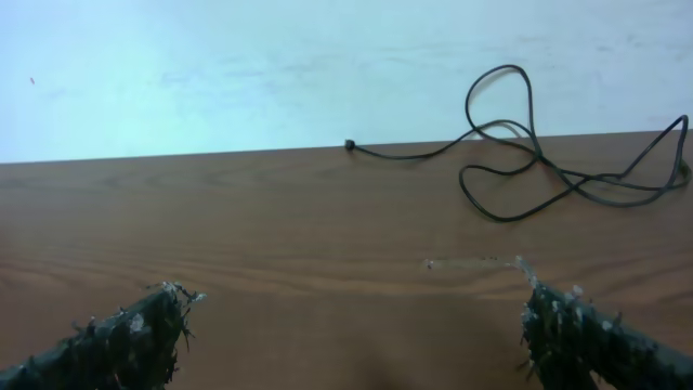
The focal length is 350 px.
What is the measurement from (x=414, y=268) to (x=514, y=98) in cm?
36.3

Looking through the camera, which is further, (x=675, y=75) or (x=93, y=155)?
(x=93, y=155)

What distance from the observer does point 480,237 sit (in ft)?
1.234

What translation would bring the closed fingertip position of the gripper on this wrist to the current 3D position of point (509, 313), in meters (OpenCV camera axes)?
(0.138, 0.065, 0.195)

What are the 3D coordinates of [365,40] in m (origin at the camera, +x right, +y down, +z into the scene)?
(0.034, -0.235, 0.540)

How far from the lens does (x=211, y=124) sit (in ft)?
2.130

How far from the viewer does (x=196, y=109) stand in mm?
640

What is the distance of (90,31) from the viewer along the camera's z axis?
596 mm

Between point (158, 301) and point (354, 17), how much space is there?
20.79 inches

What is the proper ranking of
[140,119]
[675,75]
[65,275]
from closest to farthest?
[65,275] < [675,75] < [140,119]

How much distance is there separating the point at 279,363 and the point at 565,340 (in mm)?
246

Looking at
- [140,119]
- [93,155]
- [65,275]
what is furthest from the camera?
[93,155]

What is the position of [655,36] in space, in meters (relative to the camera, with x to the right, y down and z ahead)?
(0.436, -0.219, 0.486)

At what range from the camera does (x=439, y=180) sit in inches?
19.33

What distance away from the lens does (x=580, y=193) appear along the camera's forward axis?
42.2cm

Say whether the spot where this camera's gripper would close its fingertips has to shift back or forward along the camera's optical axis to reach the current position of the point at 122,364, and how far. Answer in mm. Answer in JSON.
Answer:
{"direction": "back", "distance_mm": 21}

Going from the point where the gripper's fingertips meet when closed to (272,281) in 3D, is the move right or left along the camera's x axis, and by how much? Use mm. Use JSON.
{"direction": "left", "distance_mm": 72}

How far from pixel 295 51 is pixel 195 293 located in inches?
15.56

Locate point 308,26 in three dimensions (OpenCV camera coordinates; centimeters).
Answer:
(-5.4, -25.7, 54.0)

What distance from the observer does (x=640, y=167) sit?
45.8 centimetres

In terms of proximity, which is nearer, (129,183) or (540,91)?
(540,91)

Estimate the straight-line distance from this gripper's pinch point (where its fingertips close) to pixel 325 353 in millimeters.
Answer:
206

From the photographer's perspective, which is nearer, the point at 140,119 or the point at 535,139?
the point at 535,139

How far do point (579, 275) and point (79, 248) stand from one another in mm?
567

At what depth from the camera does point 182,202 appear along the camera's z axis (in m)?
0.520

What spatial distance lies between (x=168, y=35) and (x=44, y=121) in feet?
1.172

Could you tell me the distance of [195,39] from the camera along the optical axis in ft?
1.888
